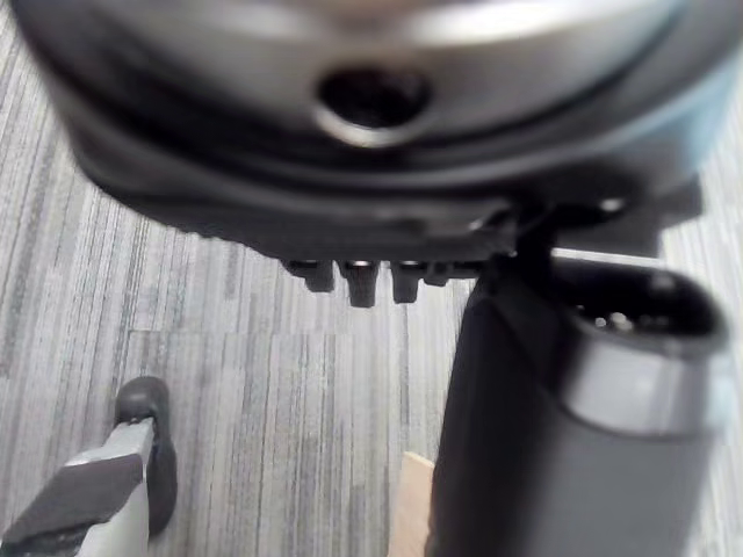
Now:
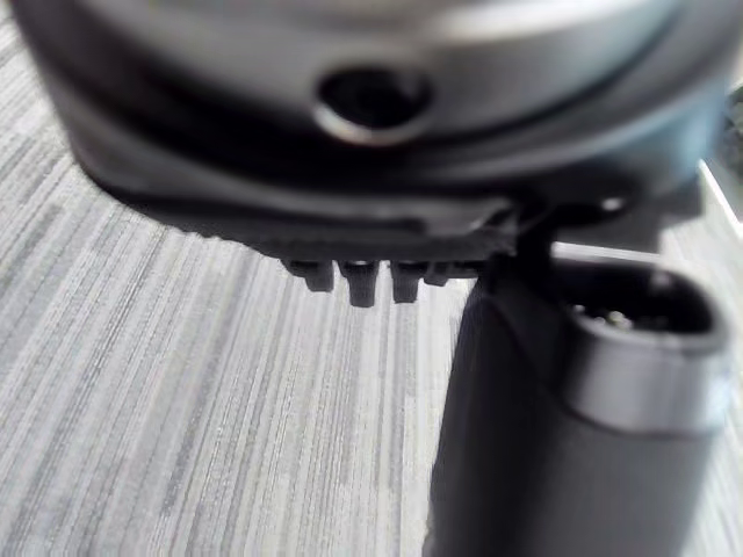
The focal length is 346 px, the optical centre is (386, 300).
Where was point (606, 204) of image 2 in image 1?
on the gripper
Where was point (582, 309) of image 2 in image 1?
on the gripper
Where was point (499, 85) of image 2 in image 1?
moved
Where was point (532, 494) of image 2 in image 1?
on the gripper
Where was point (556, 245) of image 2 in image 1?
moved
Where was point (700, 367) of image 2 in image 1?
moved
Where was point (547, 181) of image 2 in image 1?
on the gripper
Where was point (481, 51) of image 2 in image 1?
moved
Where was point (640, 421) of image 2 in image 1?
moved
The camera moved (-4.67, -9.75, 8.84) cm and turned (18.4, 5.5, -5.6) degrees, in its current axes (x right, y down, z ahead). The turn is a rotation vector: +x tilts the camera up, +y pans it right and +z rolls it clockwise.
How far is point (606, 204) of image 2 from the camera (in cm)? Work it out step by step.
Same point in image 1: it moves with the camera, so can't triangulate
Estimated depth ≈ 5.0 cm
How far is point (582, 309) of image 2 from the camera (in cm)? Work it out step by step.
Same point in image 1: it moves with the camera, so can't triangulate
Estimated depth ≈ 4.7 cm
